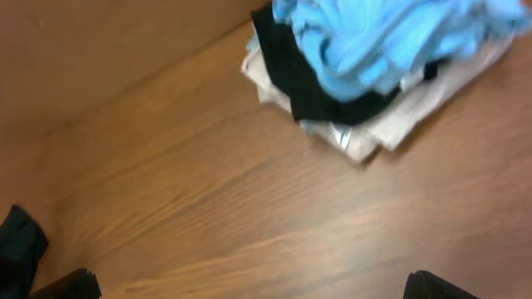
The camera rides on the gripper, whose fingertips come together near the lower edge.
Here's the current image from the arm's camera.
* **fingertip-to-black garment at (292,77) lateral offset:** right by 1.9 inches
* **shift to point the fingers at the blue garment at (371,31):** right by 4.4 inches, then up by 2.4 inches
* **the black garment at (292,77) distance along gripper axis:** 13.4 inches
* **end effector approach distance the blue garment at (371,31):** 10.2 inches
